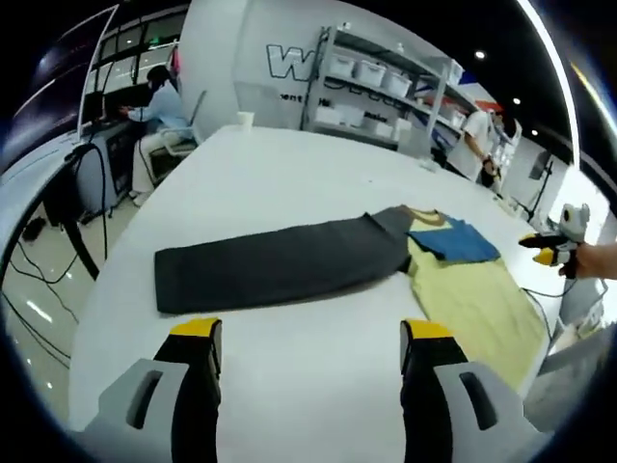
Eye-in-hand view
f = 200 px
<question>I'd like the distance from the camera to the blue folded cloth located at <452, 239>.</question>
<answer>35.7 cm, roughly.</answer>
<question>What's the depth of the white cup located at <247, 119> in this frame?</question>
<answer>Its depth is about 70.7 cm.</answer>
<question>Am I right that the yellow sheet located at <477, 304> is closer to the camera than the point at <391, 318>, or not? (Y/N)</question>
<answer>N.</answer>
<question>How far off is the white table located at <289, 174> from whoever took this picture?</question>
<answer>It's roughly 44.2 cm from the lens.</answer>
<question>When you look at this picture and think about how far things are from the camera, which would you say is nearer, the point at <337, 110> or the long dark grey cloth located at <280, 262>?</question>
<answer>The closer one is the long dark grey cloth located at <280, 262>.</answer>
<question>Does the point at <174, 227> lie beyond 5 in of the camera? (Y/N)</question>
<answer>Y.</answer>
